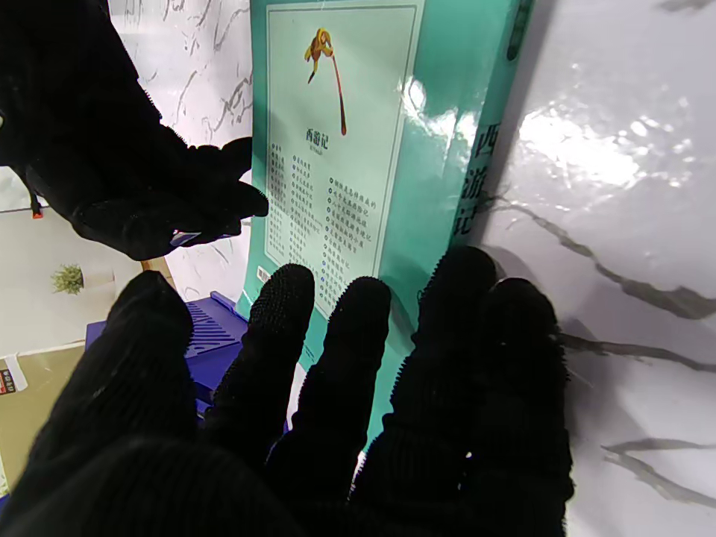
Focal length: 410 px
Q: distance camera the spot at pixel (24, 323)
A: 29.0 inches
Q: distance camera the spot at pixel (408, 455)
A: 3.5 inches
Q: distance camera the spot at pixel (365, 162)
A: 5.8 inches
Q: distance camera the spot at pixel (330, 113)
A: 6.2 inches
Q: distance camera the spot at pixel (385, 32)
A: 5.0 inches
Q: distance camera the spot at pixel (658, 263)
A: 3.5 inches
